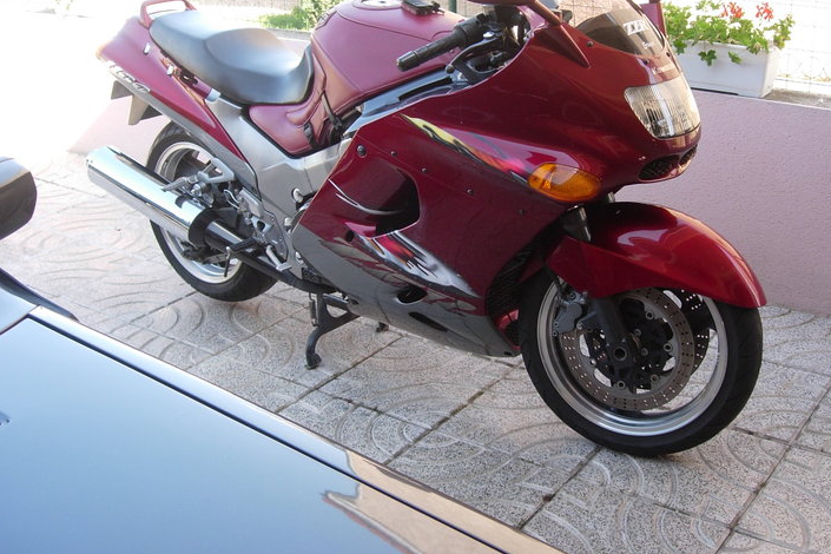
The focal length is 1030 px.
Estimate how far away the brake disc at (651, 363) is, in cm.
242.7
